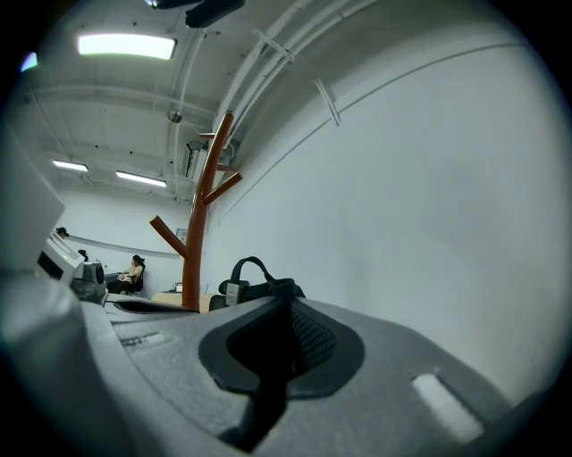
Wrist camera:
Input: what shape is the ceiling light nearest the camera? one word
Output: Rectangular
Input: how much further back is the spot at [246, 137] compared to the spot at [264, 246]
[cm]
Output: The spot at [246, 137] is farther by 90 cm.
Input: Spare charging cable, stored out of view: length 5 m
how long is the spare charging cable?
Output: 5 m
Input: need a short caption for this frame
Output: Fisheye view of a white-walled workspace
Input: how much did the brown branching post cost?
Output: Can't tell from a photo
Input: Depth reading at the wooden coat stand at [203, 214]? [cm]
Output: 24 cm from the camera.
